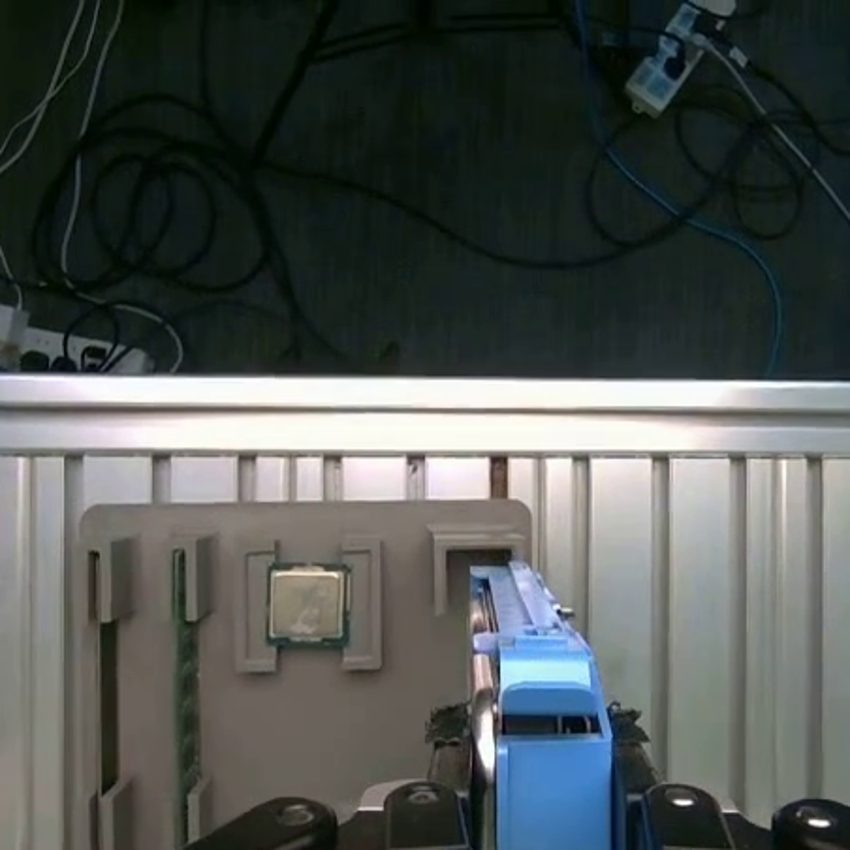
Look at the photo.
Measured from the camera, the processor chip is 330 millimeters away.
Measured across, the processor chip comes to 34 millimeters.
